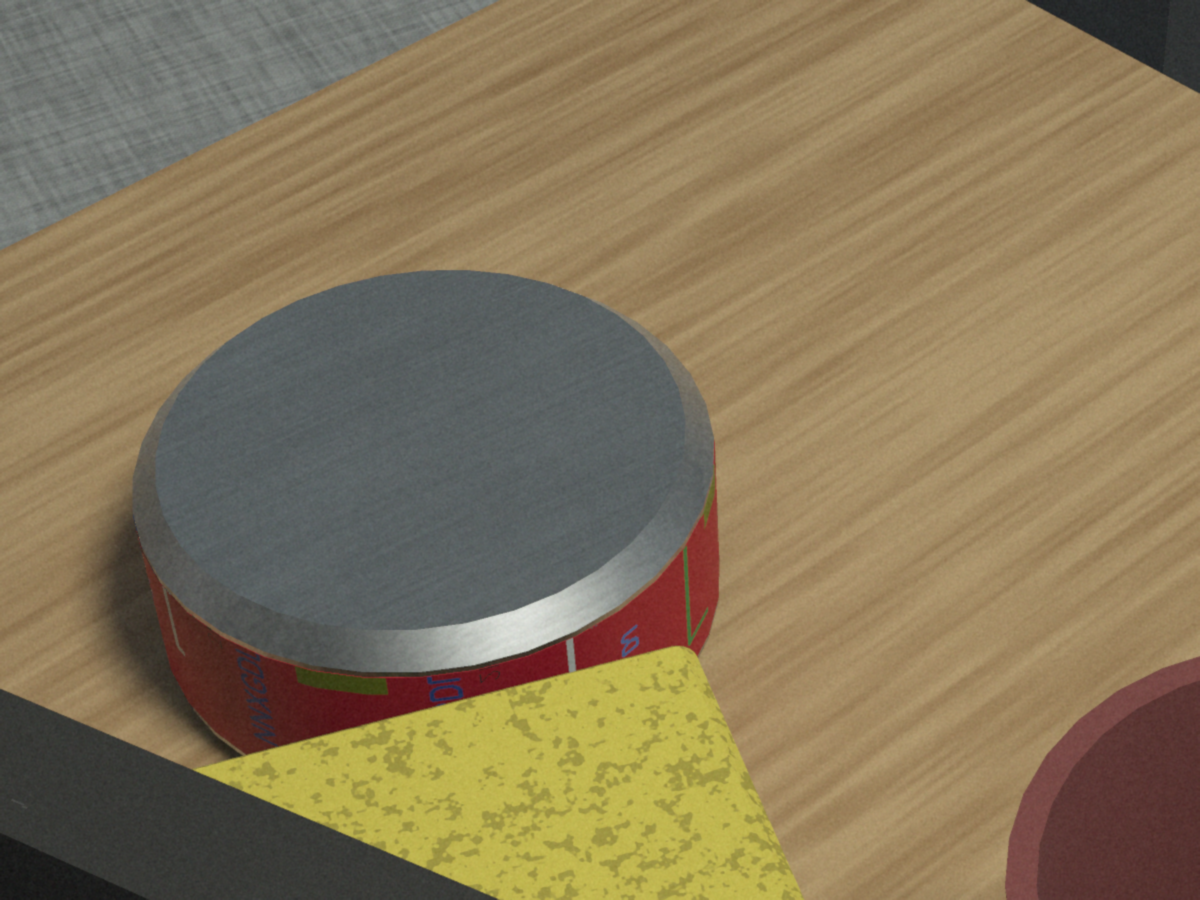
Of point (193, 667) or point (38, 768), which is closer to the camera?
point (38, 768)

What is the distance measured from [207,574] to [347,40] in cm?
18.6

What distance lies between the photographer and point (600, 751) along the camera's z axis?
1.120 feet

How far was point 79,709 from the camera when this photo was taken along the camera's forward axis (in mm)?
397

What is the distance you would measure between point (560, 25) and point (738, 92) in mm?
43

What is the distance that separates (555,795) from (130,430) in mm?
137

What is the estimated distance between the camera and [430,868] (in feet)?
1.080

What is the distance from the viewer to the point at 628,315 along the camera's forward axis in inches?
18.01

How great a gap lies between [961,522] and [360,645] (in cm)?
10.7

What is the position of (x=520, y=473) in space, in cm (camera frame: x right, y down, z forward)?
(-1.1, 0.3, 37.8)

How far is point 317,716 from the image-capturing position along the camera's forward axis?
1.200ft

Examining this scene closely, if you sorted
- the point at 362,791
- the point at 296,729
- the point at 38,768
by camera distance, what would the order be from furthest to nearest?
the point at 296,729 > the point at 362,791 > the point at 38,768

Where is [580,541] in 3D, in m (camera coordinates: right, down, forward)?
(-0.003, 0.013, 0.367)

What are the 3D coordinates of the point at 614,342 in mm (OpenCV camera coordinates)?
(2, -16, 398)

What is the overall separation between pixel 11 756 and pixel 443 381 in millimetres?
169

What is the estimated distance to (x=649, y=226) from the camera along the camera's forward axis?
475 millimetres

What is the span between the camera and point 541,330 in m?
0.401

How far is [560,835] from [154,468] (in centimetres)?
9.1

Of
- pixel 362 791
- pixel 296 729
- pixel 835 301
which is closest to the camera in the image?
pixel 362 791

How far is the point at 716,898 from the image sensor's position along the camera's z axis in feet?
1.060

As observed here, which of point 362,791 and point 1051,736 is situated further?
point 1051,736

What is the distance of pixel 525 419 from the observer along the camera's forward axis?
387mm
